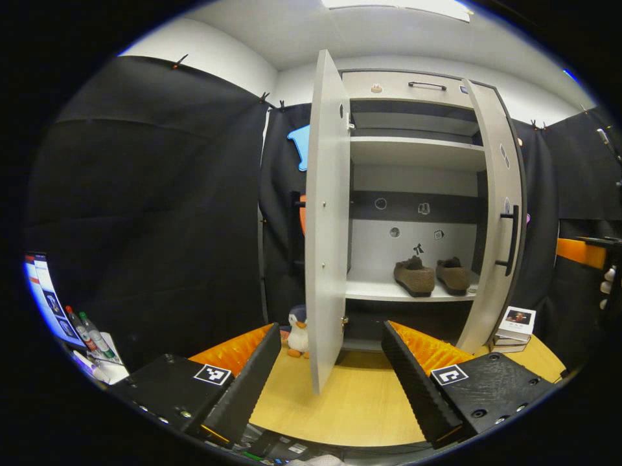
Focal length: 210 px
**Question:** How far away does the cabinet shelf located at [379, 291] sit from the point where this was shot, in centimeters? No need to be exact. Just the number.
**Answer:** 49

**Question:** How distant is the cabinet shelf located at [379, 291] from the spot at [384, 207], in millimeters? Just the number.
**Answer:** 344

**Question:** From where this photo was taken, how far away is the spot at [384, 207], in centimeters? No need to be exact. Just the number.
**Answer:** 68

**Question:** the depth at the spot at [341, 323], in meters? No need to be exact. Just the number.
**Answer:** 0.46

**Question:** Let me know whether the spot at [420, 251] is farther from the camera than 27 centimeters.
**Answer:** Yes.

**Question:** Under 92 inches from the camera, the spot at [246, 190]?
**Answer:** Yes.

